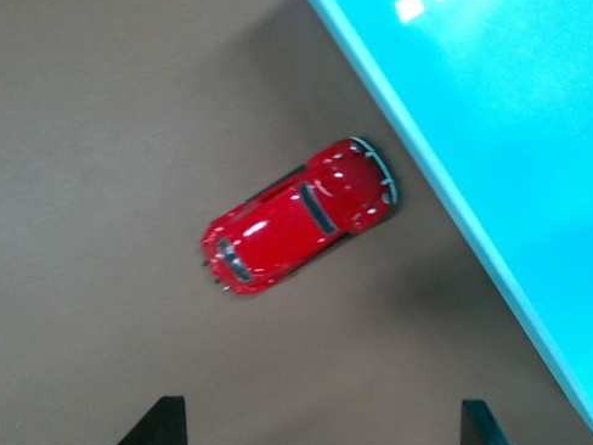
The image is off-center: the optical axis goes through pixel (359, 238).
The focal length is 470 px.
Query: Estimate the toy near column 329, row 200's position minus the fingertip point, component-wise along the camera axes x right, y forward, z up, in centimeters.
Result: (-0.4, 7.5, 8.0)
